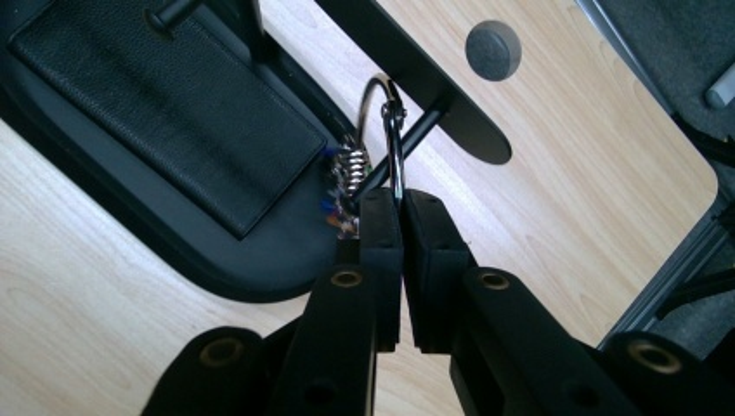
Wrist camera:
Does the point at column 487, row 295 appear deeper in the image than the point at column 65, row 101? Return JSON.

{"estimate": false}

Is the separation between the point at column 66, row 56 and the camera under 20 inches? Return JSON.

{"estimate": true}

Tell me if the point at column 262, row 51 is beyond 6 inches from the camera. Return JSON.

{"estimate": true}

Tell me the distance from the viewpoint to the point at column 205, row 248. (in inches) Return JSON.

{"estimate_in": 10.8}

